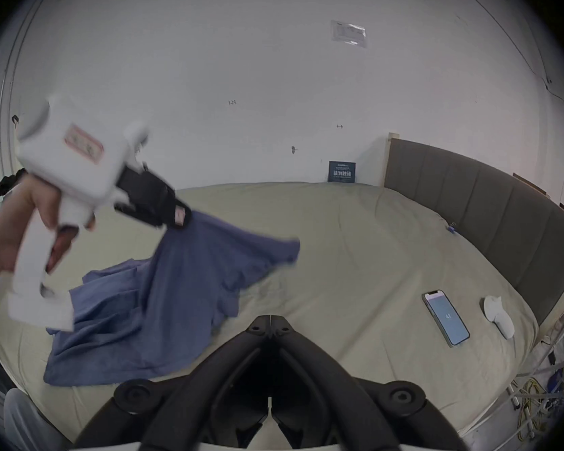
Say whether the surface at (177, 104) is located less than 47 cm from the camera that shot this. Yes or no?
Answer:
no
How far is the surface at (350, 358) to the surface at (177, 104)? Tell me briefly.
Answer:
It's about 129.0 cm.
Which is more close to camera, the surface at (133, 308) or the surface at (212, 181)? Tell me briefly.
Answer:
Pretty sure it's the surface at (133, 308).
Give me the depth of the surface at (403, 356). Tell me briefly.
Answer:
I'd estimate 22.7 cm.
